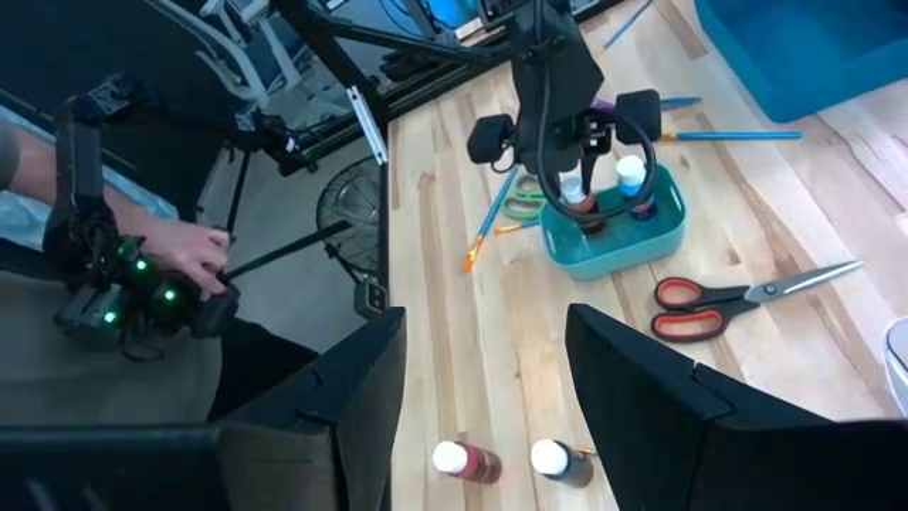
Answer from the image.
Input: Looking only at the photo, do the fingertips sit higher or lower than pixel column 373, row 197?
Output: In the photo, the fingertips appear lower than pixel column 373, row 197.
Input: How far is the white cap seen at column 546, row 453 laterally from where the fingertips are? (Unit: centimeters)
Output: Probably 7.1 centimeters right.
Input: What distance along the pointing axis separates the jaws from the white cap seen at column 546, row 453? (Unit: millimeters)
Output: I'd say 212 millimeters.
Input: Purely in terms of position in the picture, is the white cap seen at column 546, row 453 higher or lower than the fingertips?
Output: In the picture, the white cap seen at column 546, row 453 appears lower than the fingertips.
